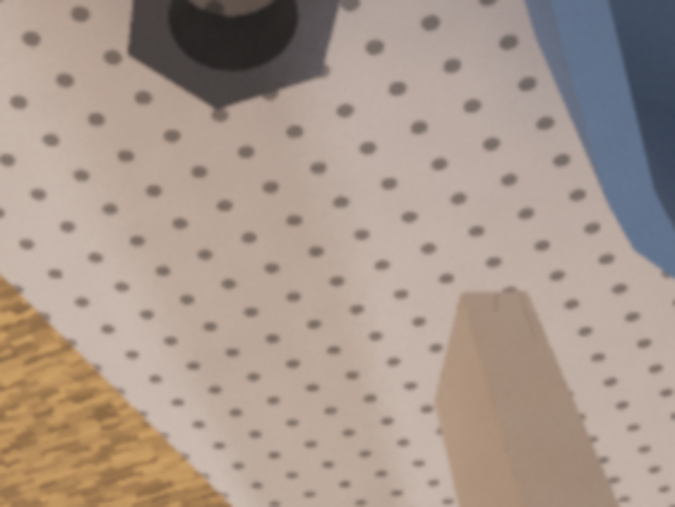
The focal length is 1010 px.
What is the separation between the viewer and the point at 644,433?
1.088 ft

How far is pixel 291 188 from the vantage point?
24.6 cm

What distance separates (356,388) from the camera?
305 mm

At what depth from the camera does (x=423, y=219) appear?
0.846 feet

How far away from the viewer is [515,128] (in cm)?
23.9

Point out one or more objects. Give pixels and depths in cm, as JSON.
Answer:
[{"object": "nut", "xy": [234, 42], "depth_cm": 20.2}]

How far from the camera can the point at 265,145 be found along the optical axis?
0.773 ft

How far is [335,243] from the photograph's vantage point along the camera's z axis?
0.261 metres
